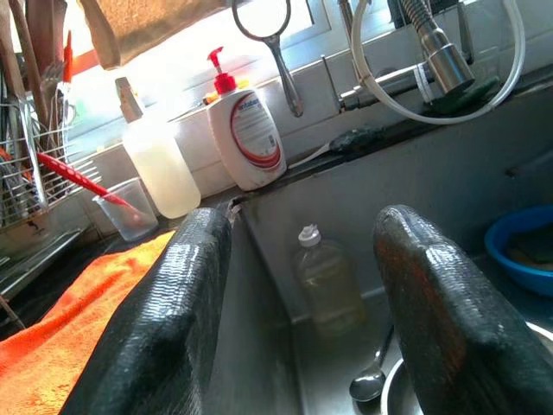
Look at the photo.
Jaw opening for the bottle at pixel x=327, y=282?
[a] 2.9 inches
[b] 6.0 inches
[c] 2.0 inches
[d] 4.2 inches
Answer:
[a] 2.9 inches
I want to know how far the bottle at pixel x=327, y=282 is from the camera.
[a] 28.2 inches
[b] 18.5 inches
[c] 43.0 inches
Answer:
[b] 18.5 inches
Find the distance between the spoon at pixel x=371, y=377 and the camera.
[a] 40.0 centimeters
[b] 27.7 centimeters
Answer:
[a] 40.0 centimeters
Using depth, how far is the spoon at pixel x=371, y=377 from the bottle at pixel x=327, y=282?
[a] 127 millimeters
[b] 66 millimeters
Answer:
[a] 127 millimeters
